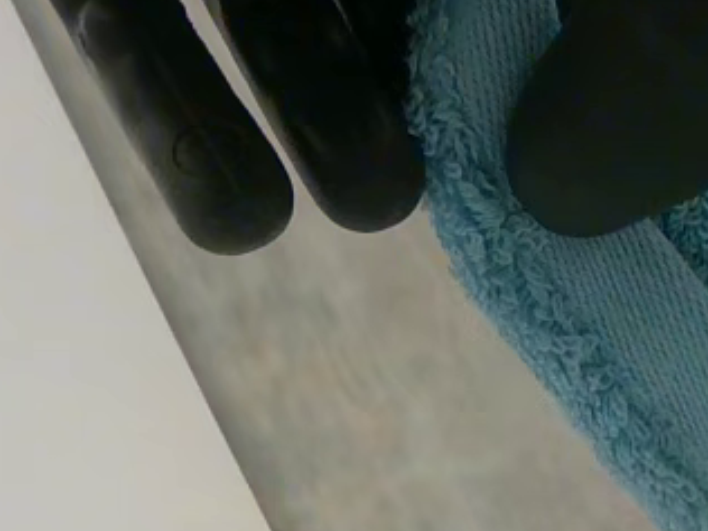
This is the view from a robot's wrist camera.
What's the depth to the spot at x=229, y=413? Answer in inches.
Estimated at 28.3 inches.

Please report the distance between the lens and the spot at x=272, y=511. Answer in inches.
I'd say 28.5 inches.

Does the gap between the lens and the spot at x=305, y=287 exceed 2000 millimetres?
no

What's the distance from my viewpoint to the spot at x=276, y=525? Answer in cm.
About 72.4 centimetres.

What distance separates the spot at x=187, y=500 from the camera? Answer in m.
Somewhere near 0.607 metres.

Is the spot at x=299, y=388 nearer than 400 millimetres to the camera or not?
no

